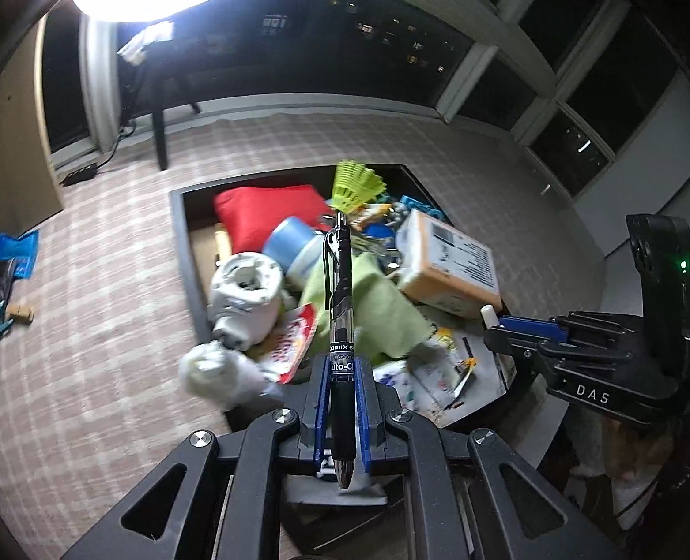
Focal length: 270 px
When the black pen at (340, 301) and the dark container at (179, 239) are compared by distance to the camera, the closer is the black pen.
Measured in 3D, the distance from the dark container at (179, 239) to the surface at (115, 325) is 10.8 cm.
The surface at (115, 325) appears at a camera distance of 18.7 cm.
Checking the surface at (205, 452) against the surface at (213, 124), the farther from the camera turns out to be the surface at (213, 124).
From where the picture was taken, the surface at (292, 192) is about 27.6 cm away.
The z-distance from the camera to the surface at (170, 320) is 21.1 cm.
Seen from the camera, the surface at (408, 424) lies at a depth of 7.0 cm.
